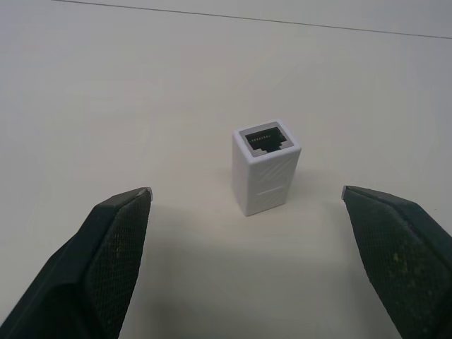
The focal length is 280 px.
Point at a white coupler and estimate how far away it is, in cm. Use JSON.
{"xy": [266, 167], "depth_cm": 9.7}
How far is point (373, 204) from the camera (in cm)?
8.0
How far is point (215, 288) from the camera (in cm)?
9.5
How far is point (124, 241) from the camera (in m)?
0.073
